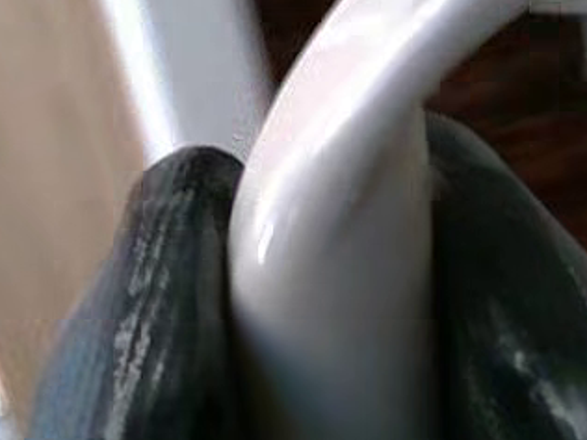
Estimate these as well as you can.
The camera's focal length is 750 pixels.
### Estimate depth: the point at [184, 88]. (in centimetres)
93.1 centimetres

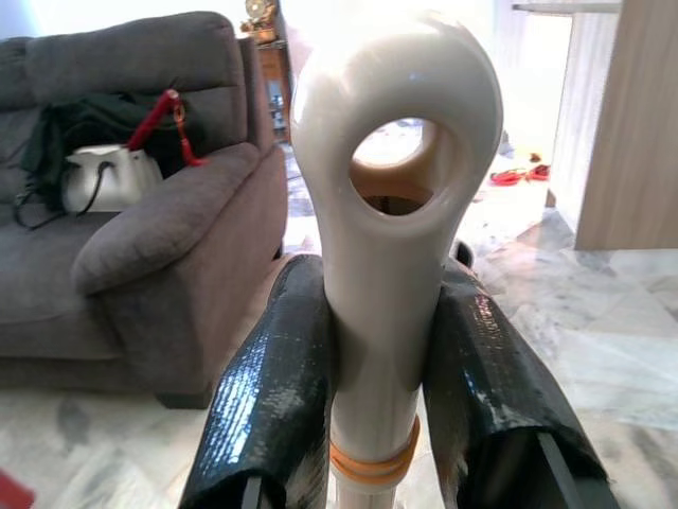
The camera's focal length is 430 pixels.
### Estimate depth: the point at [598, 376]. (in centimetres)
101.0 centimetres

